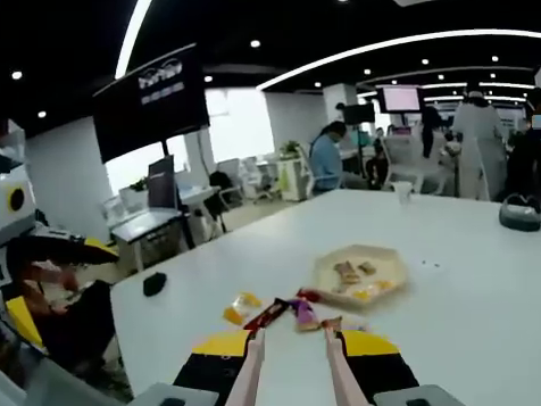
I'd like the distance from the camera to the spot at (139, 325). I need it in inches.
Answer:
18.8 inches
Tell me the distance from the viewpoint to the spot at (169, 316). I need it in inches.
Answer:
20.3 inches
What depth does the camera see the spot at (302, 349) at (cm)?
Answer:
37.5 centimetres
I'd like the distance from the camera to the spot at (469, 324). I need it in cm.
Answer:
30.6 centimetres
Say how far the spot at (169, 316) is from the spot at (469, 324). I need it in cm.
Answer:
68.3 centimetres
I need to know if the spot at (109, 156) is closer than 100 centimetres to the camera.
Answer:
yes
